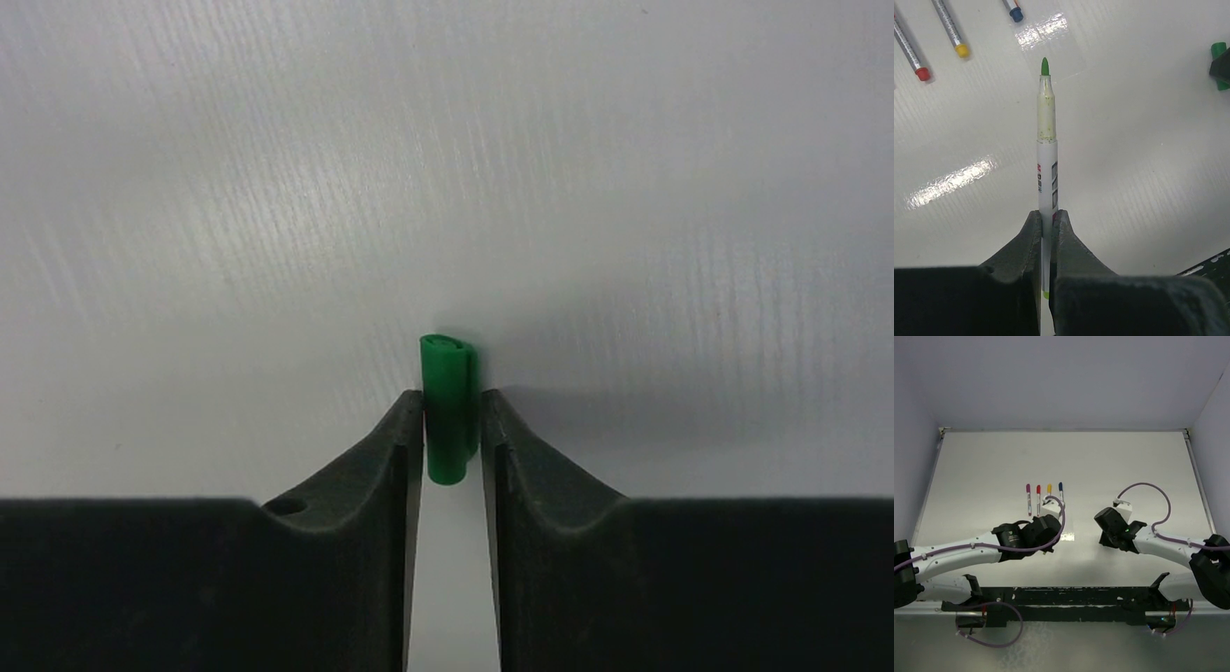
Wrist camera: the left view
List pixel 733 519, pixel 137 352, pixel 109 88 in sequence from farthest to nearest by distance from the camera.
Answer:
pixel 137 352 → pixel 109 88 → pixel 733 519

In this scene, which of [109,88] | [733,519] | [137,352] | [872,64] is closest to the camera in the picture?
[733,519]

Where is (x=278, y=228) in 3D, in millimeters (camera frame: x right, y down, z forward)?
(-46, -30, 143)

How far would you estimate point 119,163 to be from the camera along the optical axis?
0.475 feet

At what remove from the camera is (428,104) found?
0.127m

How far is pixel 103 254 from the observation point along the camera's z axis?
155 mm

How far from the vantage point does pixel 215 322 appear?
15.6cm

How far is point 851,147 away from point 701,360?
0.181 ft

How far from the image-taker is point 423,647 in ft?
0.601

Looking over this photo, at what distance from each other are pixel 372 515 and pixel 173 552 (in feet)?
0.131

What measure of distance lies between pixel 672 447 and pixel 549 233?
6.5 cm

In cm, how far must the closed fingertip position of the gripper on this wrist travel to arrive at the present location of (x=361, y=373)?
2.7

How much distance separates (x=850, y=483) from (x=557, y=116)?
0.388ft

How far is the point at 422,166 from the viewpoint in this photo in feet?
0.432

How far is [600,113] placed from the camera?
0.398ft

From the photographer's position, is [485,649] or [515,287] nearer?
[515,287]

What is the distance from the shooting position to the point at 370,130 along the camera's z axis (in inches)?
5.16

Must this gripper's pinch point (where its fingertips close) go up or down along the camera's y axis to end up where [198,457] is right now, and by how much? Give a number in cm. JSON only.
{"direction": "down", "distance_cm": 2.0}

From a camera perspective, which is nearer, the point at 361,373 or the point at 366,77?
the point at 366,77

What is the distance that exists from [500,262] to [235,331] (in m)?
0.078

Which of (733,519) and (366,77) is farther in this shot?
(366,77)

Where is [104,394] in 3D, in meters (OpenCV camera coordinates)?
(-0.111, 0.016, 0.171)

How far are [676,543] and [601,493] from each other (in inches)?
1.90

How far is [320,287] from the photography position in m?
0.147

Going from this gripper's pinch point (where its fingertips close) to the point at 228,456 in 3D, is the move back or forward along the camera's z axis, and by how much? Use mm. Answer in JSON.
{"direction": "forward", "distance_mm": 21}

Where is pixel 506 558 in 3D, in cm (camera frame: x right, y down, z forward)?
(0.7, 3.1, 8.0)

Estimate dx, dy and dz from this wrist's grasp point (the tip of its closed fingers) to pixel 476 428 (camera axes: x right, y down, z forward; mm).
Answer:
(7, 8, 2)
